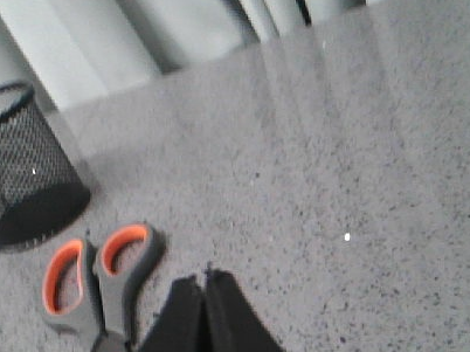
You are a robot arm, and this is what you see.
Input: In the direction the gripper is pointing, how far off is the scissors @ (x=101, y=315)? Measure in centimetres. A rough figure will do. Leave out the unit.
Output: 16
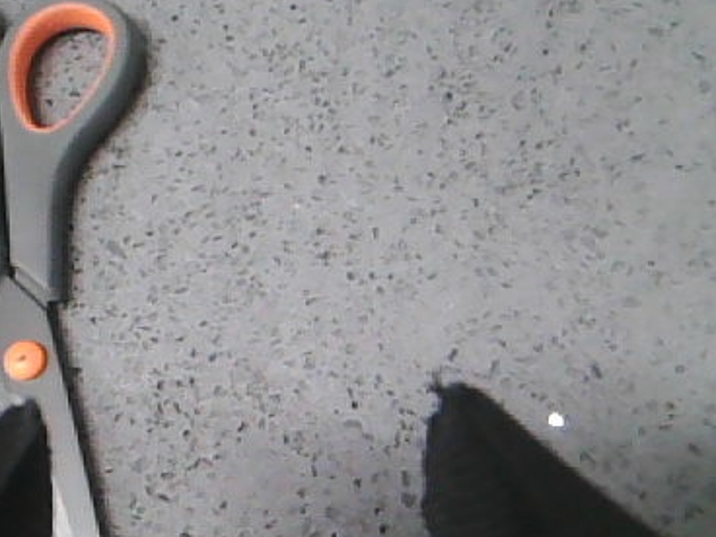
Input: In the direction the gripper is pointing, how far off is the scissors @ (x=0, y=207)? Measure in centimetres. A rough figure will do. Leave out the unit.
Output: 14
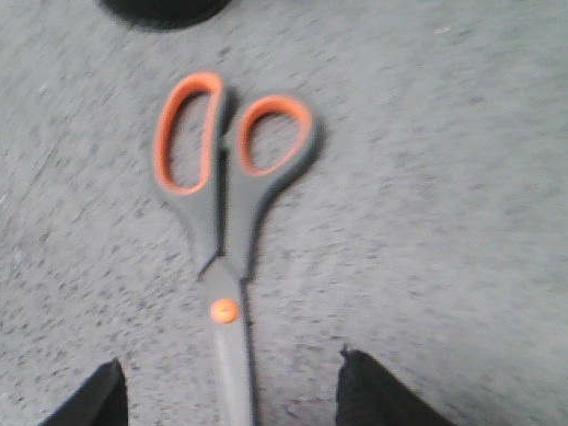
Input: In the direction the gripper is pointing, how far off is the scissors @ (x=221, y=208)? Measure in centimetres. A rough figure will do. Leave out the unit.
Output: 13
